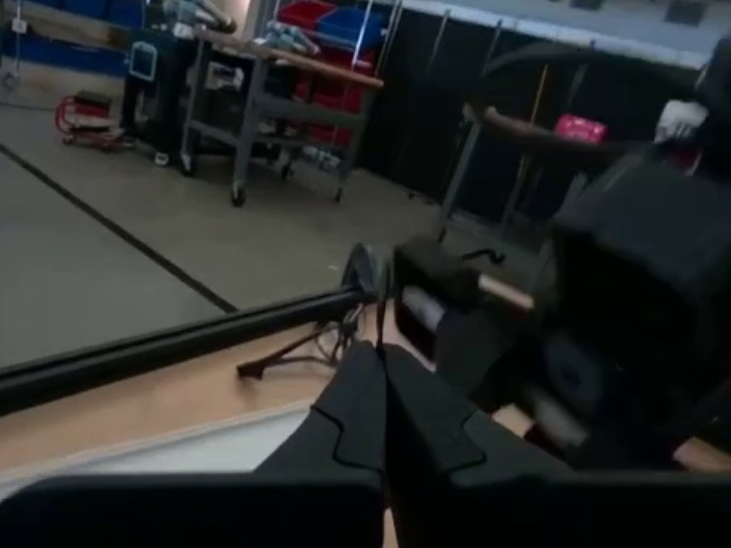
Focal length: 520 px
Which of the point at <147, 361> and the point at <229, 61> is the camera farther from? Tell me briefly. -> Looks like the point at <229, 61>.
depth of the point at <159, 114>
In metres, please. Answer in a sentence. -> The camera is 3.55 metres from the point at <159, 114>.
Which of the point at <227, 272> or the point at <471, 467> is the shorter distance from the camera? Answer in a sentence. -> The nearer one is the point at <471, 467>.
What depth does the camera see the point at <319, 405> at? In metres, please. Tell me briefly. -> Around 0.08 metres.
what depth is the point at <402, 93> at
In metres, please. Tell me briefly. -> About 4.62 metres.
Please give distance of the point at <159, 114> from the point at <229, 61>. In metres, please. Tell me briefly. -> 0.62 metres or so.
